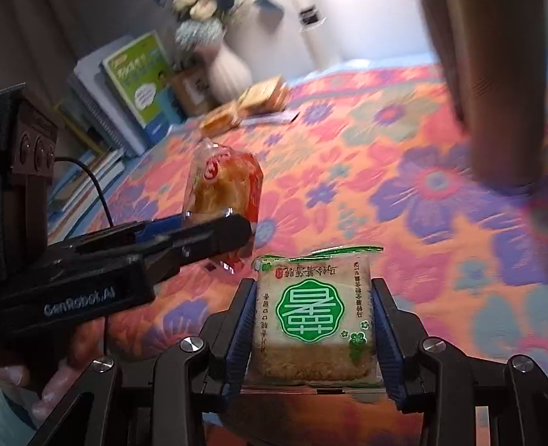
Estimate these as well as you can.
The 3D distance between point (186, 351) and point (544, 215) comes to 23.6 cm.
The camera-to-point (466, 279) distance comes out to 16.4 cm.
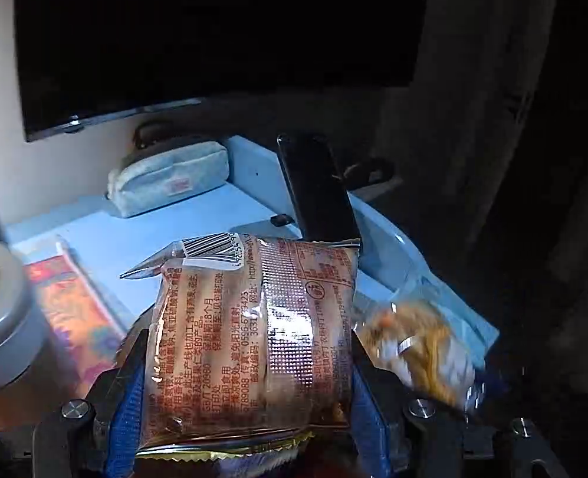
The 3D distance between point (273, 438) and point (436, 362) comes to 14.0 cm.
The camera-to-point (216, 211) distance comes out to 53.5 cm.
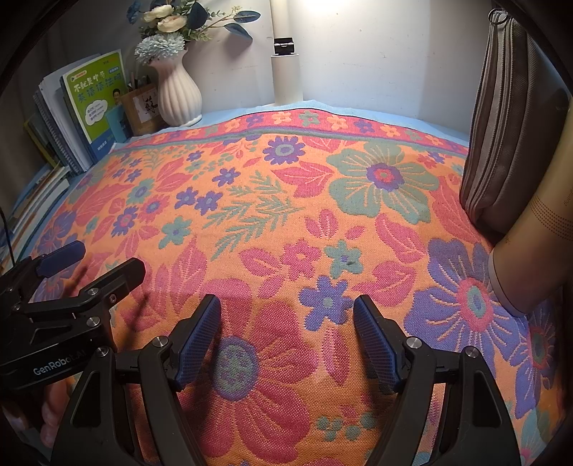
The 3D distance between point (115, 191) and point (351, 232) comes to 30.3 cm.
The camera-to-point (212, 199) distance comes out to 19.9 cm.
